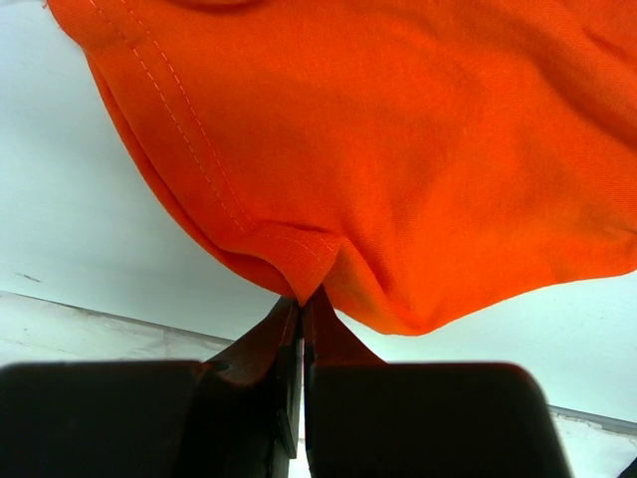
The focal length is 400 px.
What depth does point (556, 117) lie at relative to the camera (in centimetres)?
12.4

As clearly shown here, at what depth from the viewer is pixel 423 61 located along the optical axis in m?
0.118

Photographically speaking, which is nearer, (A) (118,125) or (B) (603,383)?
(A) (118,125)

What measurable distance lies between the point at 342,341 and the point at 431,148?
73 millimetres

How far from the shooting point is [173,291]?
15.7cm

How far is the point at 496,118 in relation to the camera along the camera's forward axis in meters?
0.124

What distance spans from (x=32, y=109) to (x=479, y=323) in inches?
7.20

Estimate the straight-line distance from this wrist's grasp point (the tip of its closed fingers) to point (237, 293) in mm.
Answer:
30

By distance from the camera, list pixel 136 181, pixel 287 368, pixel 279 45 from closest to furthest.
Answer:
pixel 287 368, pixel 279 45, pixel 136 181

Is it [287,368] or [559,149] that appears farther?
[559,149]

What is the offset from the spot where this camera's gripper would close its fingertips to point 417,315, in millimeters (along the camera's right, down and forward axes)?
(45, 11, 10)

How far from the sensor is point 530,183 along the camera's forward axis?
0.132 meters

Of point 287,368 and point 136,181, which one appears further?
point 136,181

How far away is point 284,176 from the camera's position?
0.444 ft

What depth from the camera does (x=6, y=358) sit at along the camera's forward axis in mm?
170

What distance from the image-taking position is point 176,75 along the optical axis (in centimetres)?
11.9

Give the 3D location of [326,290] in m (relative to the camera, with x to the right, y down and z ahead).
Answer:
(0.003, 0.019, 0.153)

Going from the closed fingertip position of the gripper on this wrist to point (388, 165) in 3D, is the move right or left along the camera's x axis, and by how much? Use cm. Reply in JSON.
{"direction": "right", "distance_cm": 2.8}

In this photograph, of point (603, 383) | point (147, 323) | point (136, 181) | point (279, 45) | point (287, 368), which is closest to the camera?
point (287, 368)

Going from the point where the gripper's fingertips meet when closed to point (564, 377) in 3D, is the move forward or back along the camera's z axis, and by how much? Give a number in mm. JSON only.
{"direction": "forward", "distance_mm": 34}

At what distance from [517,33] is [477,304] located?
9.8 cm

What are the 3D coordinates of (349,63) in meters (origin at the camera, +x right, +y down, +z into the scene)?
(0.009, -0.054, 0.118)

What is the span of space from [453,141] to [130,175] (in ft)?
0.360

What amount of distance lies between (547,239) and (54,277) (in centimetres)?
18.9

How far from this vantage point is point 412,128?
0.127 meters

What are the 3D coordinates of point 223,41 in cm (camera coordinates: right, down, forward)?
(-2.9, -5.9, 11.5)
